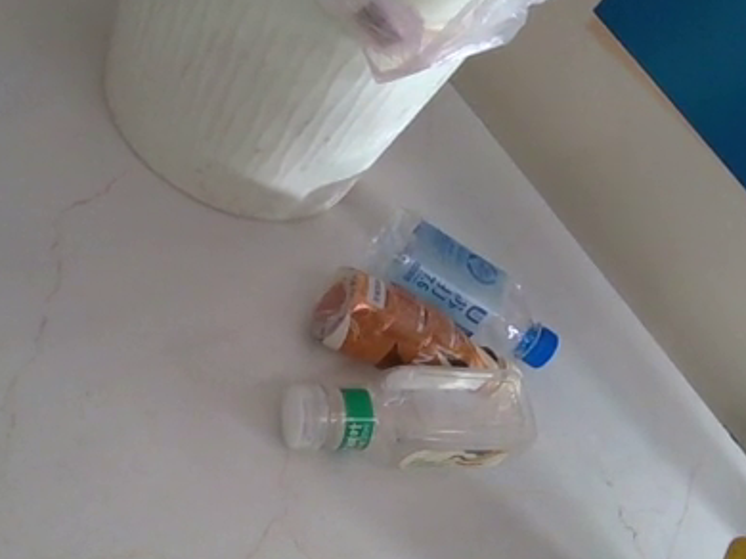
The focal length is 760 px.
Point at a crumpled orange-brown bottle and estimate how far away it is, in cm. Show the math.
Location: (398, 324)
Edge pixels: (322, 297), (461, 366)
Span in the image = √((461 - 322)² + (366 - 297)²) = 155 px
True span ≈ 10.7 cm
Depth = focal length × true span / span in the image = 760 × 10.7 / 155 = 52.5 cm
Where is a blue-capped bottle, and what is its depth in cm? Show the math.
Location: (467, 278)
Edge pixels: (381, 233), (556, 350)
Span in the image = √((556 - 381)² + (350 - 233)²) = 211 px
True span ≈ 16.3 cm
Depth = focal length × true span / span in the image = 760 × 16.3 / 211 = 58.7 cm
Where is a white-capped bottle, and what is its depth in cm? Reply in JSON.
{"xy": [417, 420], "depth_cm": 47.2}
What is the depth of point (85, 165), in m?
0.519
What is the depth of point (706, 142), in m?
0.709
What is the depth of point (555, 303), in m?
0.678
